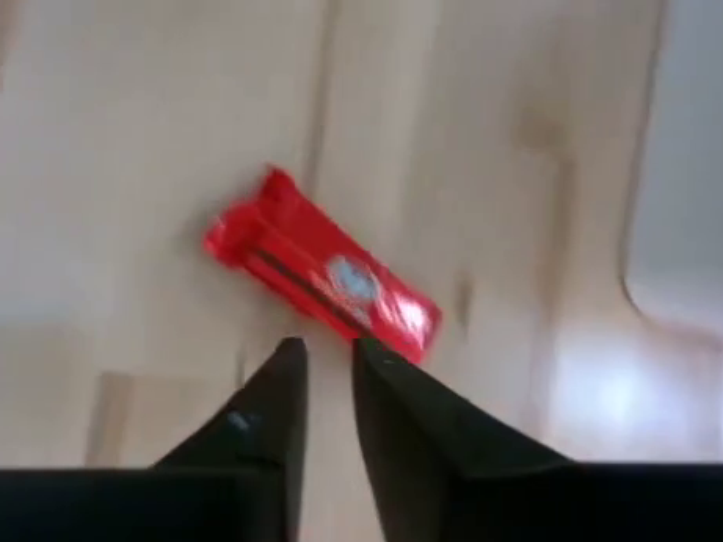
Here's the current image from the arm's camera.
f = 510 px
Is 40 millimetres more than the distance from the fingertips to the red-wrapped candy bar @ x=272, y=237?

no

